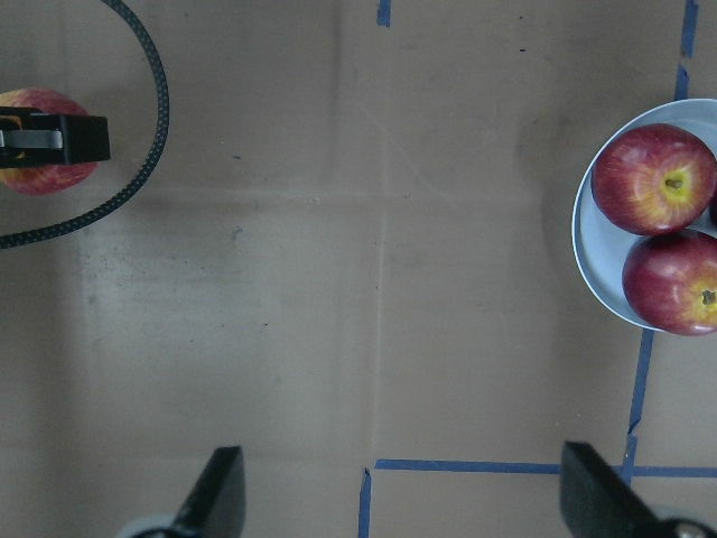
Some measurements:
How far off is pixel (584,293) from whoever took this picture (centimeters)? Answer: Roughly 44.1 centimeters.
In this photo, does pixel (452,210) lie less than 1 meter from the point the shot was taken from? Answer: yes
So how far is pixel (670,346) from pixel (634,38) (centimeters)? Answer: roughly 25.8 centimeters
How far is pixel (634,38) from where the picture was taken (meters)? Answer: About 0.402 meters from the camera.
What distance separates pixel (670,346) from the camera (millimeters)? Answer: It's 450 millimeters away.
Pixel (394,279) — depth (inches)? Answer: Depth: 17.3 inches.
